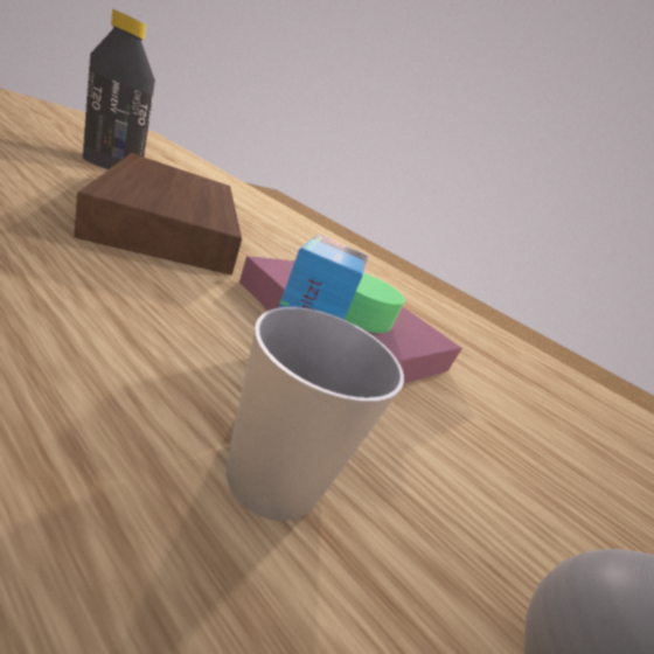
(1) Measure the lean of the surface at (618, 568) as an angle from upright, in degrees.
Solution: 40
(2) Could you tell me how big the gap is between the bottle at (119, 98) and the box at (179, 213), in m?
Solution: 0.033
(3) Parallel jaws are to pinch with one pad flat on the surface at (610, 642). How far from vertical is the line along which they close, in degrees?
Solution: 63
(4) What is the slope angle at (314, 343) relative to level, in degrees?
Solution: 85
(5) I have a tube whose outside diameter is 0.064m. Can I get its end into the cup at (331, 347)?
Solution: No.
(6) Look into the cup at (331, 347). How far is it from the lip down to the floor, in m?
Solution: 0.055
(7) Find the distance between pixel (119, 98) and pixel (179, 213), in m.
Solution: 0.218
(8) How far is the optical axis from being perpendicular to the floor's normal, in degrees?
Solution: 25
